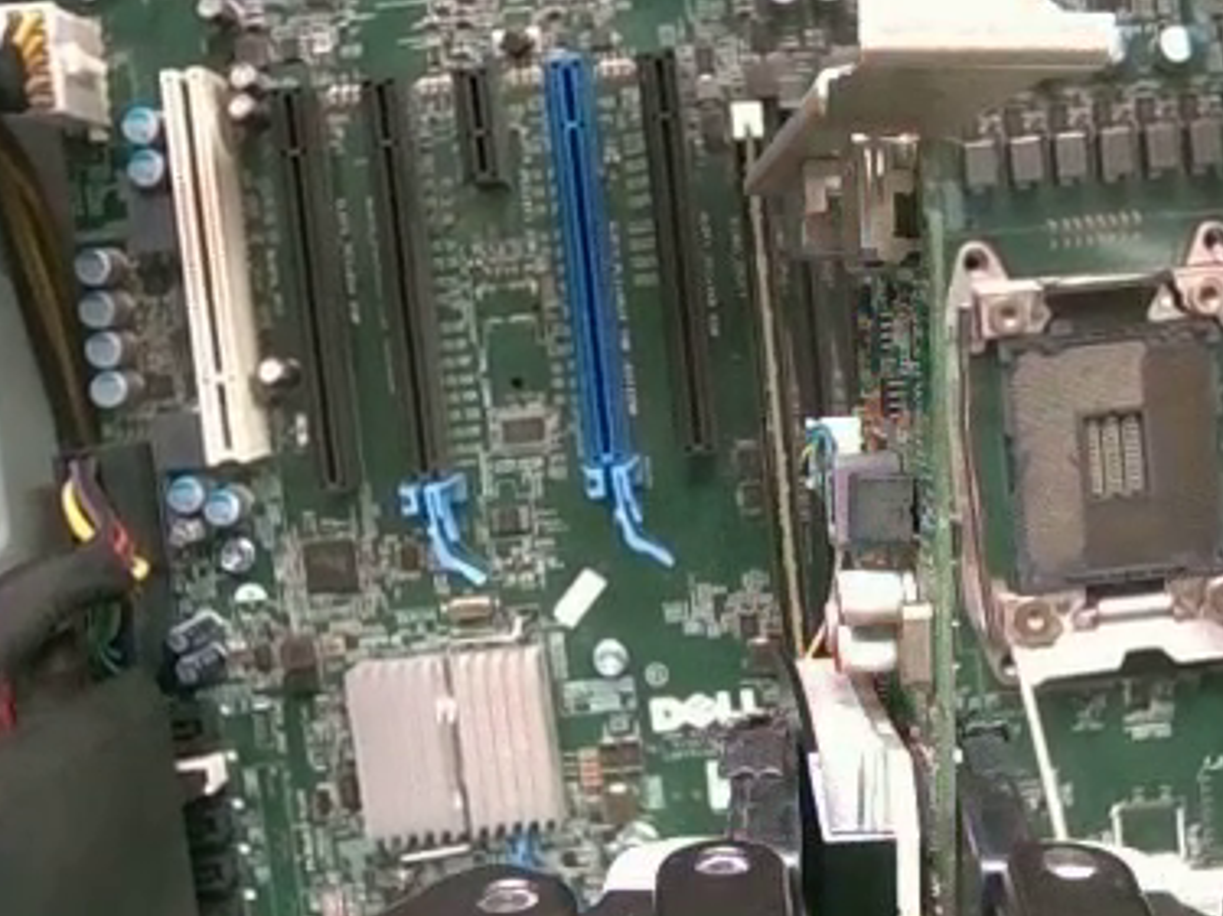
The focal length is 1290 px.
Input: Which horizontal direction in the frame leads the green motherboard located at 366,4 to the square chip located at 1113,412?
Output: right
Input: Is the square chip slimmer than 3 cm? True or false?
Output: false
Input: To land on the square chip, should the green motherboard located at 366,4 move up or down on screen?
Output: down
